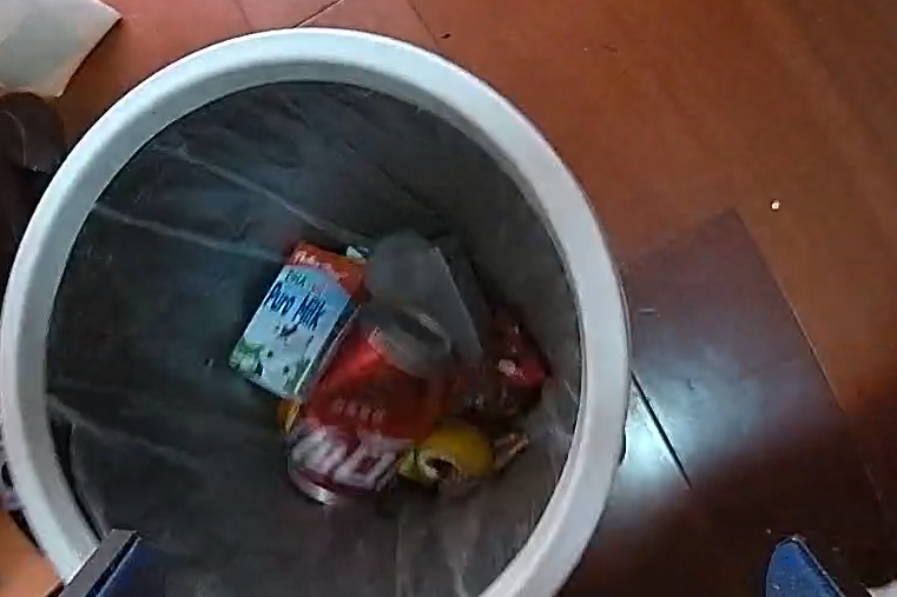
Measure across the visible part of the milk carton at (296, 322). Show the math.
Physical size: about 9.2 cm
Edge pixels: (260, 387), (335, 253)
Size in pixels = sqrt((335 - 260)^2 + (387 - 253)^2) = 154 px
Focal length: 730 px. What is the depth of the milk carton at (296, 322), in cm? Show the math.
Distance from the camera = focal length * physical size / size in pixels = 730 * 9.2 / 154 = 43.6 cm
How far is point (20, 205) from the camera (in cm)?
53.6
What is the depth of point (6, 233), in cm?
51.0
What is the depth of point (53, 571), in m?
0.32
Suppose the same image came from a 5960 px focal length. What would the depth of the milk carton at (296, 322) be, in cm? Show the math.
Distance from the camera = focal length * physical size / size in pixels = 5960 * 9.2 / 154 = 356.1 cm
